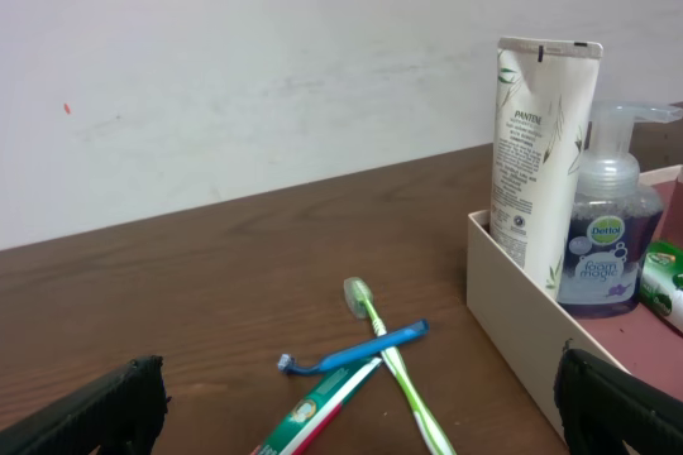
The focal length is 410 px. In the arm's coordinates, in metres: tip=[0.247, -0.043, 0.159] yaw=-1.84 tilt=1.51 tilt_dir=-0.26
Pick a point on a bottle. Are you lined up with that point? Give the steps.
Bottle: pixel (617, 210)
Where the gripper would land if lowered vertically: below the picture
Error right in the picture ≈ 0.172 m
Error up in the picture ≈ 0.179 m
Picture right, in the arm's axes = (cos(yaw), sin(yaw)) = (cos(-1.84), sin(-1.84)) = (-0.266, -0.964)
Picture up, in the arm's axes = (-sin(yaw), cos(yaw)) = (0.964, -0.266)
Move = error right * picture right + error up * picture up = 0.172 * (-0.266, -0.964) + 0.179 * (0.964, -0.266) = (0.127, -0.213) m
Goal = tip + move = (0.247, -0.043) + (0.127, -0.213) = (0.374, -0.256) m
Distance to move = sqrt(0.127^2 + (-0.213)^2) = 0.248 m
Lined up (within 0.02 m)? 0.248 >= 0.02, so no
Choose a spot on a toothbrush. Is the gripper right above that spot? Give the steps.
Toothbrush: pixel (412, 333)
Where the gripper would land if lowered vertically: below the picture
Error right in the picture ≈ 0.030 m
Error up in the picture ≈ 0.169 m
Picture right, in the arm's axes = (cos(yaw), sin(yaw)) = (cos(-1.84), sin(-1.84)) = (-0.266, -0.964)
Picture up, in the arm's axes = (-sin(yaw), cos(yaw)) = (0.964, -0.266)
Move = error right * picture right + error up * picture up = 0.030 * (-0.266, -0.964) + 0.169 * (0.964, -0.266) = (0.155, -0.074) m
Goal = tip + move = (0.247, -0.043) + (0.155, -0.074) = (0.402, -0.117) m
Distance to move = sqrt(0.155^2 + (-0.074)^2) = 0.172 m
Lined up (within 0.02 m)? 0.172 >= 0.02, so no
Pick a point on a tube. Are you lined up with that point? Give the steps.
Tube: pixel (547, 68)
Where the gripper would land if lowered vertically: below the picture
Error right in the picture ≈ 0.110 m
Error up in the picture ≈ 0.172 m
Picture right, in the arm's axes = (cos(yaw), sin(yaw)) = (cos(-1.84), sin(-1.84)) = (-0.266, -0.964)
Picture up, in the arm's axes = (-sin(yaw), cos(yaw)) = (0.964, -0.266)
Move = error right * picture right + error up * picture up = 0.110 * (-0.266, -0.964) + 0.172 * (0.964, -0.266) = (0.137, -0.152) m
Goal = tip + move = (0.247, -0.043) + (0.137, -0.152) = (0.384, -0.195) m
Distance to move = sqrt(0.137^2 + (-0.152)^2) = 0.205 m
Lined up (within 0.02 m)? 0.205 >= 0.02, so no
